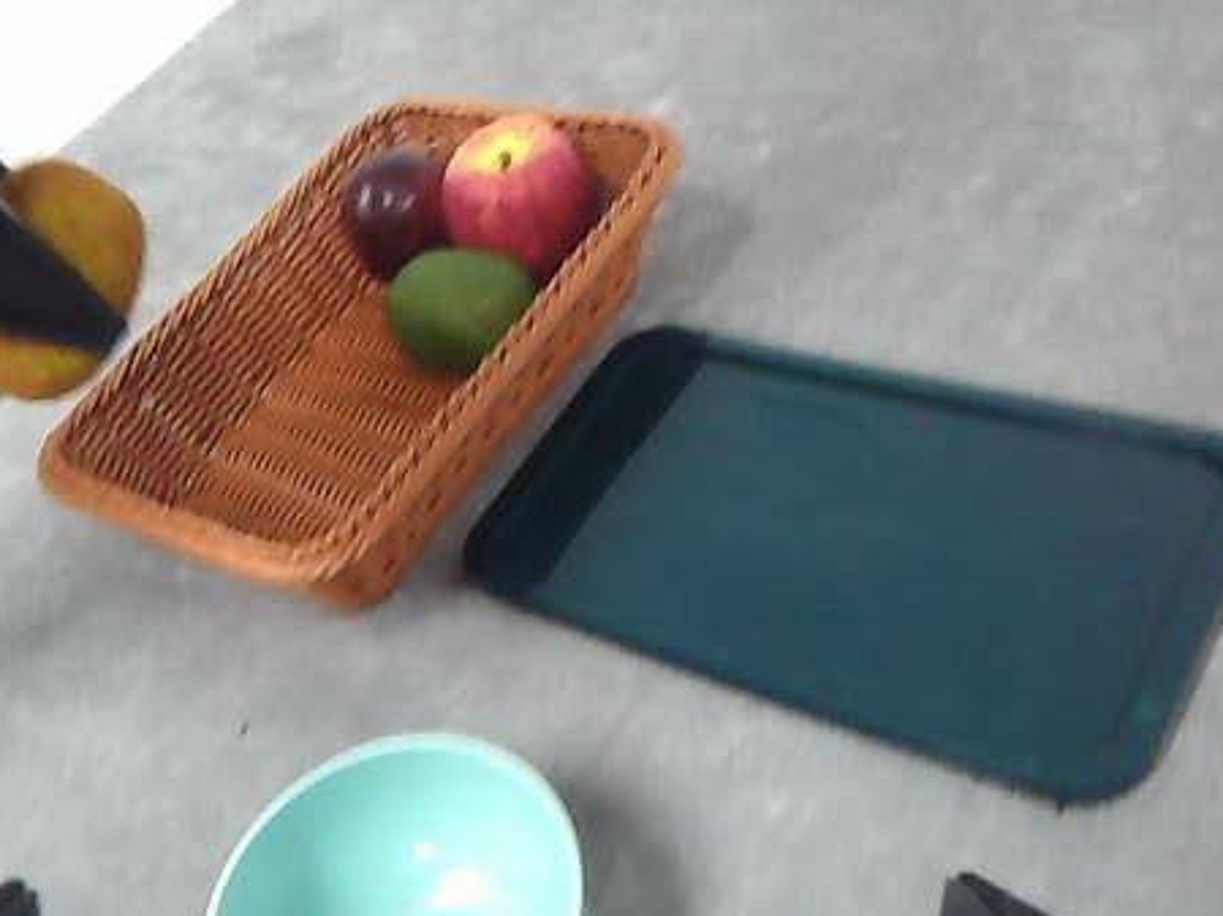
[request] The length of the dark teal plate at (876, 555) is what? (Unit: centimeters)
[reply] About 26.6 cm
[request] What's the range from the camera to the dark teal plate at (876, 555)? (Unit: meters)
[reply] About 0.453 m
